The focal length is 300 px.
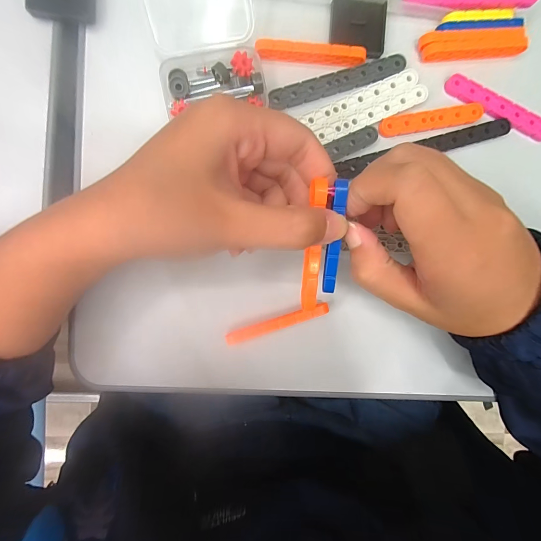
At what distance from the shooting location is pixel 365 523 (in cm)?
22.4

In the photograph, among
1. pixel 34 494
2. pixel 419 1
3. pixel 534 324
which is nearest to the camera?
pixel 534 324

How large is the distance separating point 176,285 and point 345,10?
0.22 m

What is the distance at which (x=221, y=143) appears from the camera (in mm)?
125

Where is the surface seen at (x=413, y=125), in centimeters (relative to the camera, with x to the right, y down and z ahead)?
(10.1, -10.3, 21.5)

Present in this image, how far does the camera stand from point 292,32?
8.31 inches

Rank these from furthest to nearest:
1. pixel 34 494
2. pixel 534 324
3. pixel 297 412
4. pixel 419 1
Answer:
pixel 297 412 → pixel 419 1 → pixel 34 494 → pixel 534 324

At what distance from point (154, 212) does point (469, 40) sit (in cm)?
24.2

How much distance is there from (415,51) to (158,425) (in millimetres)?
378

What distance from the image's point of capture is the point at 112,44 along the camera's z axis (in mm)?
206

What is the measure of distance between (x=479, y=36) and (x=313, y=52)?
0.374ft

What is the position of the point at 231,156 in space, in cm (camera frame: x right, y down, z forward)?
(-1.7, -5.0, 13.2)

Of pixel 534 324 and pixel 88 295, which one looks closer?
pixel 534 324

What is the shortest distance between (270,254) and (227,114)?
4.14 inches

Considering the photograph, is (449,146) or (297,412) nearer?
(449,146)

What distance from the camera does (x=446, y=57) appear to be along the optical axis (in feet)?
0.70

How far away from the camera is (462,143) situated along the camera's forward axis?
0.716 feet

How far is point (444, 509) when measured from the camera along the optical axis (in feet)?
0.73

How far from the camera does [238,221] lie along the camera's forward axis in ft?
0.43

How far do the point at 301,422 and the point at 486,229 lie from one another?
30.4 centimetres

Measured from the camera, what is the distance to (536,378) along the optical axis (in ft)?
0.52

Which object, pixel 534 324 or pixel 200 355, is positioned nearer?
pixel 534 324

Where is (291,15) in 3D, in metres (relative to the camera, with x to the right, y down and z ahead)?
(0.015, -0.176, 0.210)
